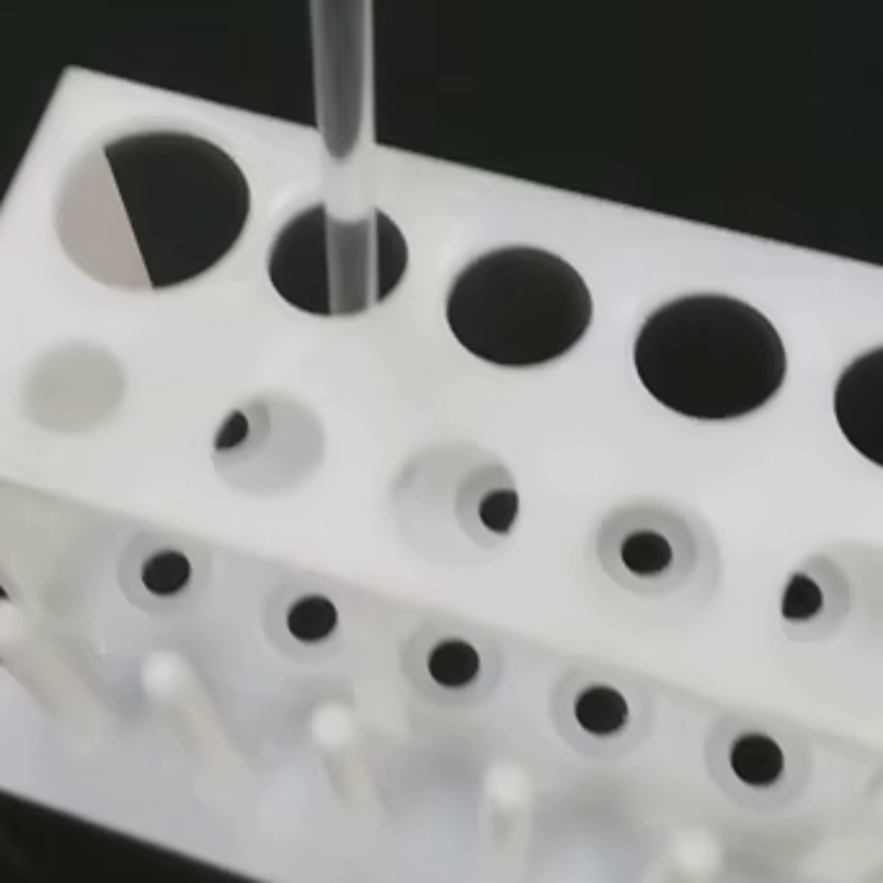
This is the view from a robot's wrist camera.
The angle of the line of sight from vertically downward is 24 deg.
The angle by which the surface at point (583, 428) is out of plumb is 89 deg.
